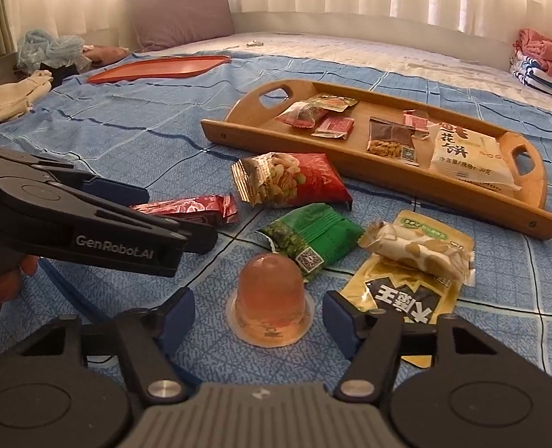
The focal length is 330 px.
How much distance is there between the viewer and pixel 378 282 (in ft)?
0.61

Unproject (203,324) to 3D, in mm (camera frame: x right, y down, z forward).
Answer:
(-38, 53, 166)

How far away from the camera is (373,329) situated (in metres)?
0.08

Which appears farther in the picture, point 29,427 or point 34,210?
point 34,210

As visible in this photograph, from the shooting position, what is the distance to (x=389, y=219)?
0.805 feet

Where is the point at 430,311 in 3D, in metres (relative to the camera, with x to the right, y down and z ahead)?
(0.088, 0.050, 0.170)

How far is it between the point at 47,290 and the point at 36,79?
33.29 inches

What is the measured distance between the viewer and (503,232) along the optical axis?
0.763ft

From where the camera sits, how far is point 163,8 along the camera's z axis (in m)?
1.22

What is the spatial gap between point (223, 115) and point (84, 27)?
1.17m

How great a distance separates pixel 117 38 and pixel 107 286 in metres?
1.49

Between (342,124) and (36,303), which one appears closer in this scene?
(36,303)

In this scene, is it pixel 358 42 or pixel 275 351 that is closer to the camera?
pixel 275 351

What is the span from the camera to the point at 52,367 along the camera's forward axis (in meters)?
0.05

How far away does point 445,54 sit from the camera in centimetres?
130.7

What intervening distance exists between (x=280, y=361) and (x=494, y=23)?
173.2cm

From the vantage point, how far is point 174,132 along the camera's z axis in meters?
0.38

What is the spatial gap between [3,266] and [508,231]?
34.4 cm

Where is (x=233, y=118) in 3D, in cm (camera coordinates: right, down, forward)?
(-4.8, -11.9, 35.8)

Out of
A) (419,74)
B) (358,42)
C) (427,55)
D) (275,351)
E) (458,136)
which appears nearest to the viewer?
(275,351)

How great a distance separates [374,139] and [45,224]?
1.002ft

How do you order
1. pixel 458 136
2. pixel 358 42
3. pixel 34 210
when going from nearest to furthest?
1. pixel 34 210
2. pixel 458 136
3. pixel 358 42

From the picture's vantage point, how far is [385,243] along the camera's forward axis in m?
0.20
